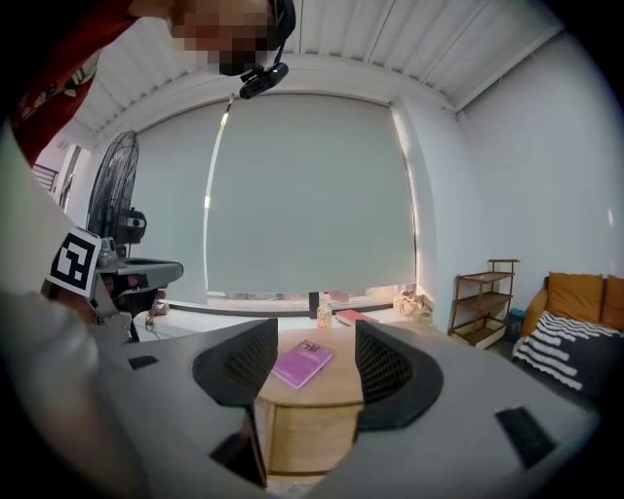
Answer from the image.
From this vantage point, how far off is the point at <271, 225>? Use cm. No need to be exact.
104 cm.
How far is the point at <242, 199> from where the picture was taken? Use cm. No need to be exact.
102 cm.
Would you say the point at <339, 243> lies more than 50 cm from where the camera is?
Yep.
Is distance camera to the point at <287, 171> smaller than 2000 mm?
Yep.
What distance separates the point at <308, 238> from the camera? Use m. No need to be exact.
1.08 m.
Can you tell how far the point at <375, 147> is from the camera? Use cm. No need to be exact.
119 cm.
